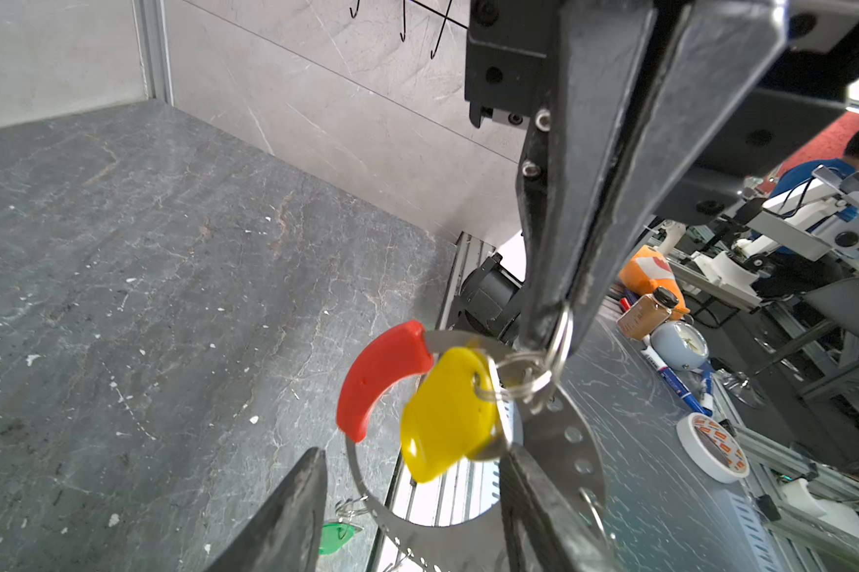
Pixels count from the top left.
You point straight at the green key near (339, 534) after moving 6.4 centimetres to the left and 23.1 centimetres down.
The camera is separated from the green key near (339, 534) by 29.0 centimetres.
